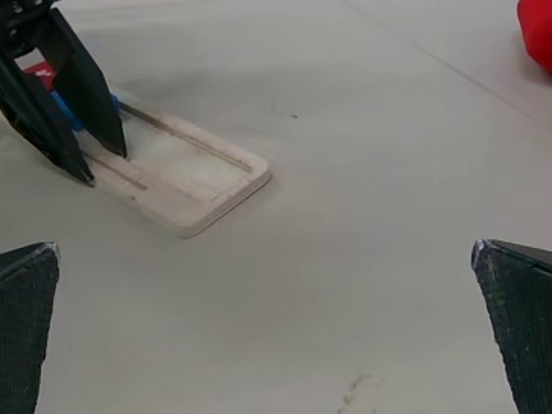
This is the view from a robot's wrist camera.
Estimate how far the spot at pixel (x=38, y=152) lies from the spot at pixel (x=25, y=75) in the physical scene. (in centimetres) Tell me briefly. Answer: About 3.8 centimetres, straight-line.
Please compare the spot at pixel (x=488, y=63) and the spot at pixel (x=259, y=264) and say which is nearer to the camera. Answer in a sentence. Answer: The spot at pixel (x=259, y=264) sits closer.
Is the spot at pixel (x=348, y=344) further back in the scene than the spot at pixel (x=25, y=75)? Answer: No.
